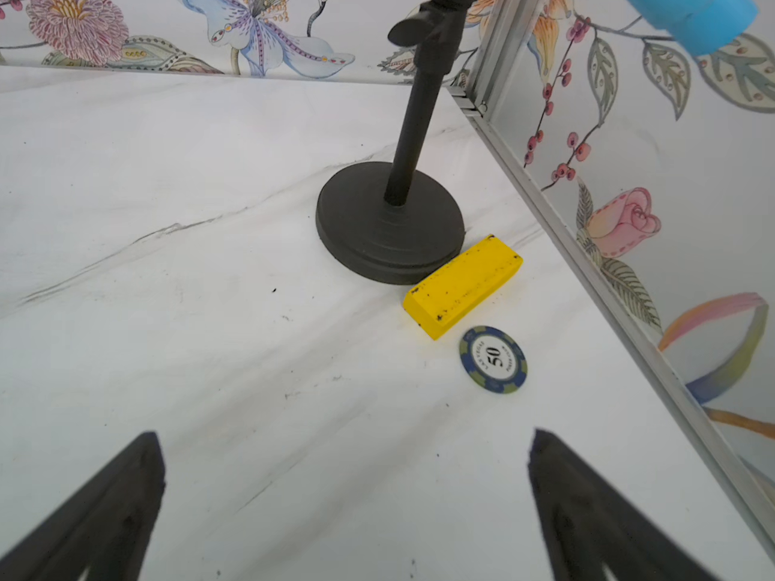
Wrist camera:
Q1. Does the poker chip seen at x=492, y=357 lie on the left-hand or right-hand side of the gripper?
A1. right

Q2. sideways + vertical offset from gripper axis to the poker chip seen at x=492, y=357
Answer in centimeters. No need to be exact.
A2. 9 cm right, then 8 cm down

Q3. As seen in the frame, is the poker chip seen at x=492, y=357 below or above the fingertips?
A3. above

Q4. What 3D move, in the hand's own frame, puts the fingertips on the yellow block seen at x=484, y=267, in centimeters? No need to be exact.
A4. 9 cm right, then 5 cm down, then 17 cm forward

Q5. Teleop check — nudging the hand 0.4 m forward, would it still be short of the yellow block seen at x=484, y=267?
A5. no

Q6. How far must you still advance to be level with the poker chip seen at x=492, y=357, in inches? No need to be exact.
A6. ~5 in

